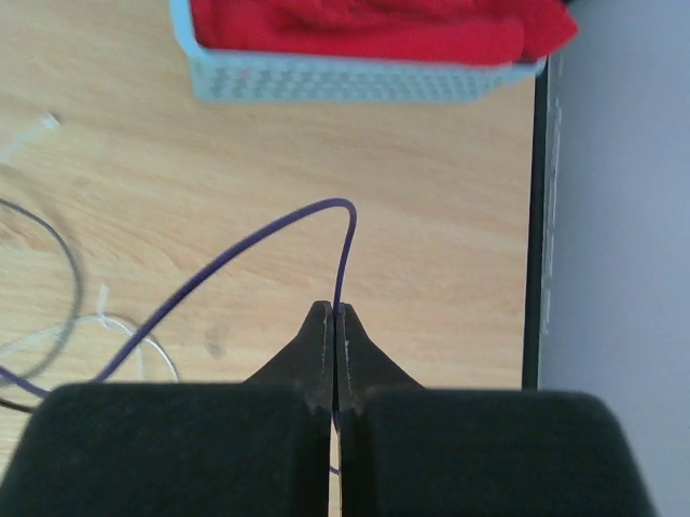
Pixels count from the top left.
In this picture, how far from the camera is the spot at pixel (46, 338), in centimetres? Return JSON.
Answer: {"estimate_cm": 27.7}
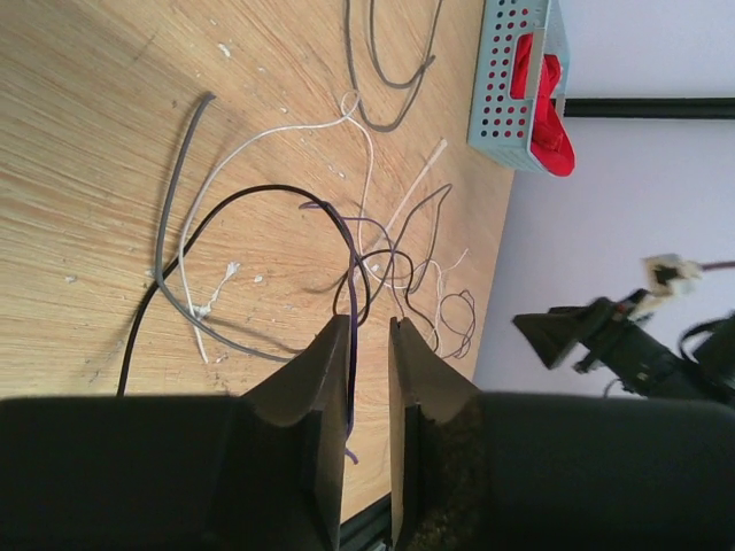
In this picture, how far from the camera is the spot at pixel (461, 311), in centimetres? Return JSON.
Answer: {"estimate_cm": 71.3}
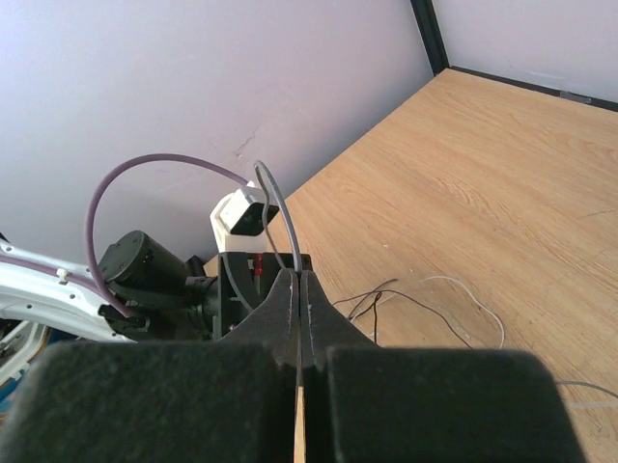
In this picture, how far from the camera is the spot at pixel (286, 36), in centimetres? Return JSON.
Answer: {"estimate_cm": 73.0}
